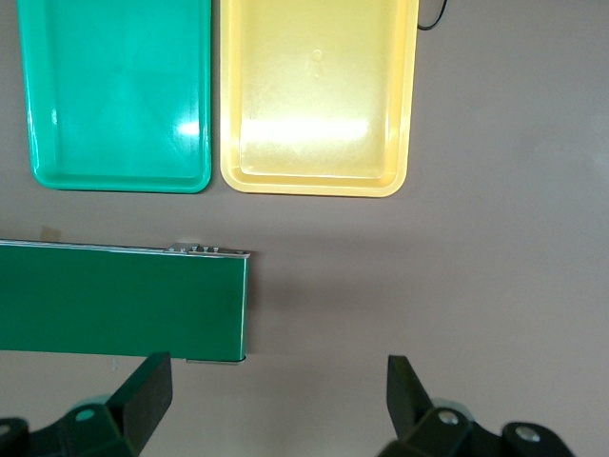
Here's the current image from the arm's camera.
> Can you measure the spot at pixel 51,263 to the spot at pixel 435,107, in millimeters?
577
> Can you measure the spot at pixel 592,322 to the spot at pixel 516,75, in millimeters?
413
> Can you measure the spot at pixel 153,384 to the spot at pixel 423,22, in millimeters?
568
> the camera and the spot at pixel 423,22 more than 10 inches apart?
Yes.
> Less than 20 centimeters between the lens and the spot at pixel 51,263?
No.
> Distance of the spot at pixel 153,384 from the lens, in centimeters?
13.3
